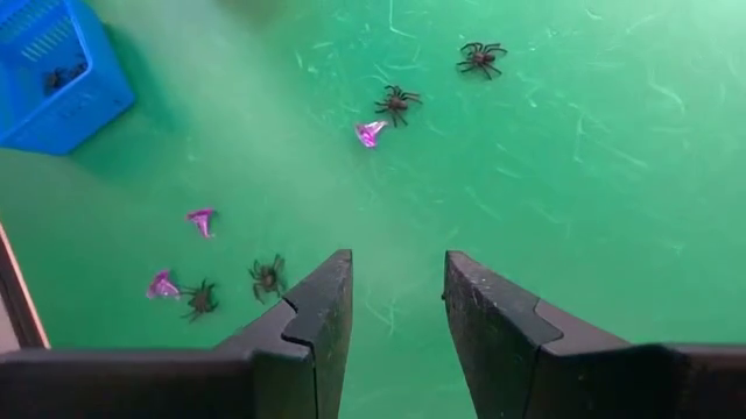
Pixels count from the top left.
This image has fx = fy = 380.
Give the two-axis move, ignoring depth, that centers the gripper on the black spider located at x=480, y=56. 0.068 meters to the right and 0.062 meters up
How much does the wrist need to advance for the fingertips to be even with the black spider located at x=480, y=56? roughly 0.197 meters
